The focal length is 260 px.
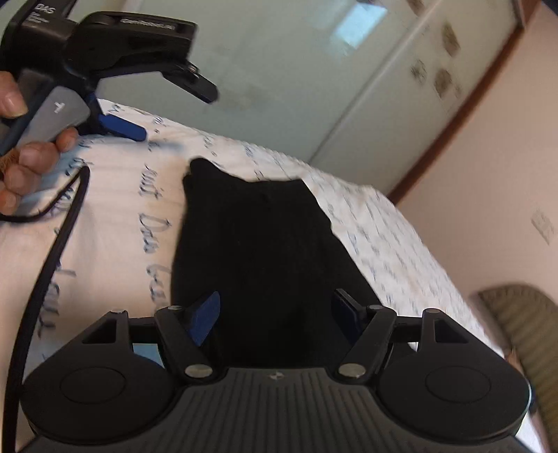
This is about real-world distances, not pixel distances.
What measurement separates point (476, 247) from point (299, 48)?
1.30m

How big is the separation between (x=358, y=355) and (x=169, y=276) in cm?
12.5

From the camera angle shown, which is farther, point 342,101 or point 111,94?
point 342,101

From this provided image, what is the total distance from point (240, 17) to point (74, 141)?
0.52 m

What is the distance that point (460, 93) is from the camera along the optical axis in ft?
3.38

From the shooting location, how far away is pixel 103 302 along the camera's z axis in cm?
11.2

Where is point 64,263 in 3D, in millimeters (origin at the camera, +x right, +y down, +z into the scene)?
(-117, 16, 108)

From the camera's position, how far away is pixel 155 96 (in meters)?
0.51

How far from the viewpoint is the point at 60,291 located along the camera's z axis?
9.7cm

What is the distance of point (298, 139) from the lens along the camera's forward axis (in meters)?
0.82

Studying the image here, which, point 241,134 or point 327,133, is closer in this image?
point 241,134

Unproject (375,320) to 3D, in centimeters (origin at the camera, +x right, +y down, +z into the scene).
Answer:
(3.4, 3.0, 8.1)

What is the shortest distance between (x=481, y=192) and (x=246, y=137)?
1291mm

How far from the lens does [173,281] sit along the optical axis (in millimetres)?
147

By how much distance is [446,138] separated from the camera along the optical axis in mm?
1231

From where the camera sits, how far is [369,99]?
82.5 cm

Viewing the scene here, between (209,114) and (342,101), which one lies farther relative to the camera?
(342,101)
